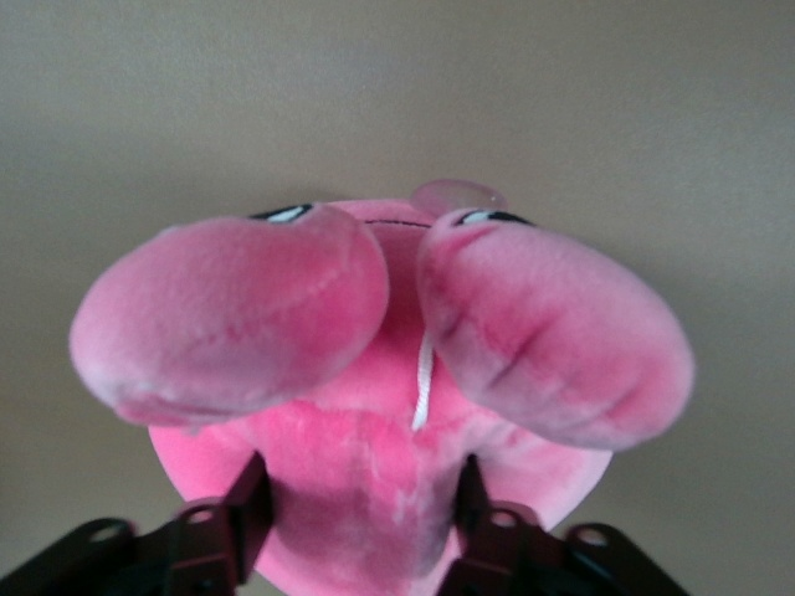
The in-plane displacement between the gripper axis and the toy amounts to 1.2cm to the right and 4.9cm up.
By my estimate, the toy is 12.8cm from the camera.
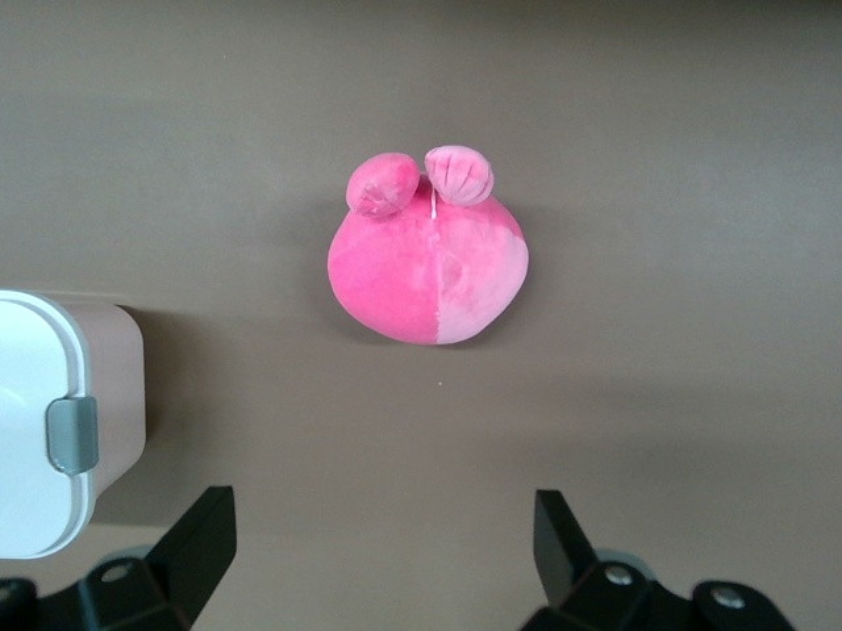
The in-plane displacement between the gripper axis and the toy amounts to 1.7cm to the right and 7.9cm up.
By my estimate, the toy is 41.9cm from the camera.
